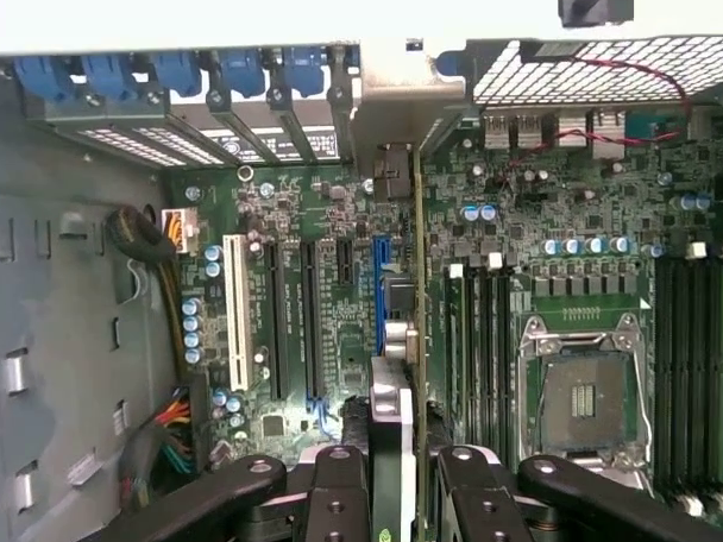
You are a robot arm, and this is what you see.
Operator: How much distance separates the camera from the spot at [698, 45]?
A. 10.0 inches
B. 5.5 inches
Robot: B
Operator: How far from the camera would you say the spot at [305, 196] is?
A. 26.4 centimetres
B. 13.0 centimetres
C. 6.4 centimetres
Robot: A
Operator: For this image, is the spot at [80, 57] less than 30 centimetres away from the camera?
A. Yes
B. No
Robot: A
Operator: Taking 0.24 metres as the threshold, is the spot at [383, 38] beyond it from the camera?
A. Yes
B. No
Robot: B
